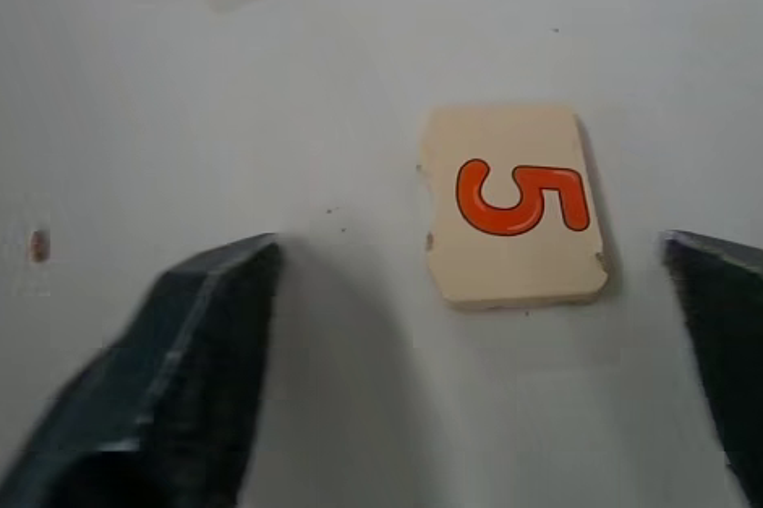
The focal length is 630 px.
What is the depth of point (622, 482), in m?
0.088
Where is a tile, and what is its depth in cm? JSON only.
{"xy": [515, 241], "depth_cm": 10.0}
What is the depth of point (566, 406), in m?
0.092
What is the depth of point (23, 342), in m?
0.098
